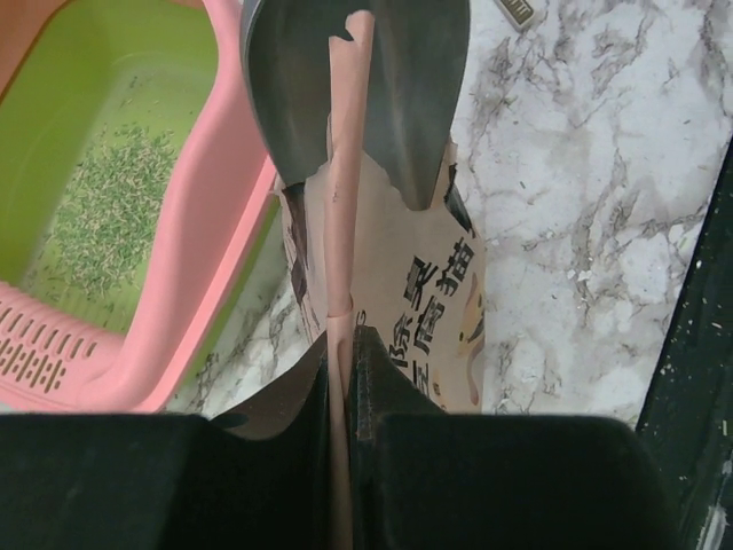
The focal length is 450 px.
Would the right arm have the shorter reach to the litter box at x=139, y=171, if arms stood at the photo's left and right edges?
no
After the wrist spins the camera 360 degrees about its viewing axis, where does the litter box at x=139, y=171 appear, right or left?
left
